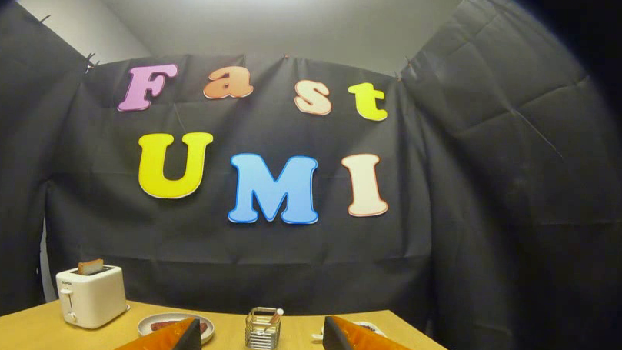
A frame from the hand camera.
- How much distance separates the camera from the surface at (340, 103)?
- roughly 44.0 inches
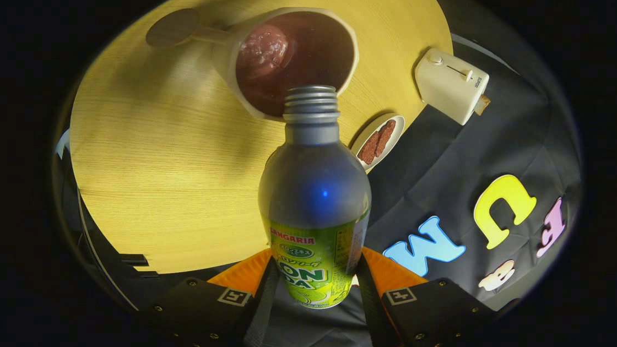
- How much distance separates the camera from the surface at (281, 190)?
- roughly 3.2 inches
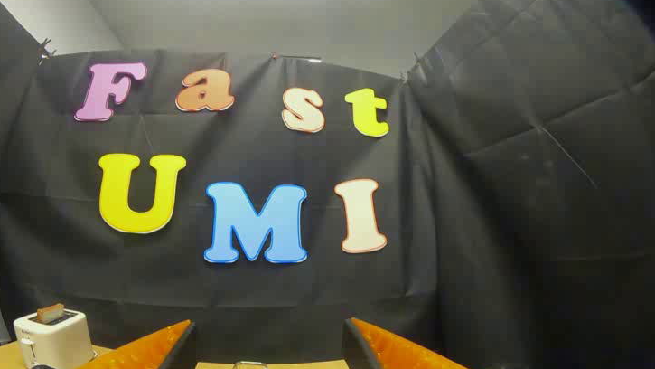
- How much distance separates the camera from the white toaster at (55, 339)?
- roughly 13.6 inches
